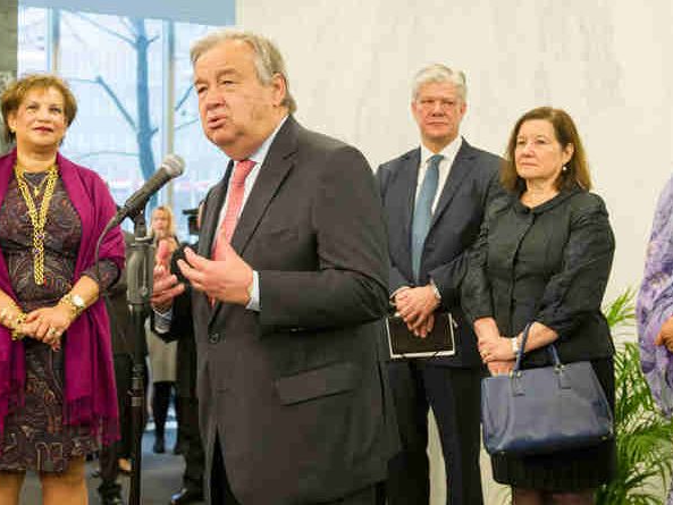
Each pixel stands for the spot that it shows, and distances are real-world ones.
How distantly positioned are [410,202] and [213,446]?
1.98m

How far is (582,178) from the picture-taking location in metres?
3.40

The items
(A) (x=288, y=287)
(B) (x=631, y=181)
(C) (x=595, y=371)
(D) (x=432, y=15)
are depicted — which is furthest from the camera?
(D) (x=432, y=15)

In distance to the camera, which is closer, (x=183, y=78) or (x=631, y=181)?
(x=631, y=181)

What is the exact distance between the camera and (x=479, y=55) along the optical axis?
15.7 ft

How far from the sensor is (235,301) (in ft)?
6.70

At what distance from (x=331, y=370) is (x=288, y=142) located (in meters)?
0.51

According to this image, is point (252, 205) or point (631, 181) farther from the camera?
point (631, 181)

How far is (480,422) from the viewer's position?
3806 millimetres

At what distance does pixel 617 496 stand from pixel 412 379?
0.86 metres

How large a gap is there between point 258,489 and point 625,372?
2.02m

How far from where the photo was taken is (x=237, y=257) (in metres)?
2.04

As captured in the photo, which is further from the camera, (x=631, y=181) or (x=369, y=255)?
(x=631, y=181)

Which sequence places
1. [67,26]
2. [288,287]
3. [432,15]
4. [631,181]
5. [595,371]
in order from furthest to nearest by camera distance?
[67,26]
[432,15]
[631,181]
[595,371]
[288,287]

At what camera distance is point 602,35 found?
13.8 ft

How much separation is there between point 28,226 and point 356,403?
1615 mm

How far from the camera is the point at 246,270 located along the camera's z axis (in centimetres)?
202

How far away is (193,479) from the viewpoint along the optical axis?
17.5ft

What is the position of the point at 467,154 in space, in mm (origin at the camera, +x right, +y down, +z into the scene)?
(513, -384, 4013)

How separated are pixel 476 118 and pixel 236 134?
108 inches

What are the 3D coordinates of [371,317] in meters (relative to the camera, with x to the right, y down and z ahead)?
(0.07, 0.14, 2.15)

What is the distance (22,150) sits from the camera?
137 inches

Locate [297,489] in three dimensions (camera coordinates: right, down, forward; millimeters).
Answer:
(-80, 492, 2117)
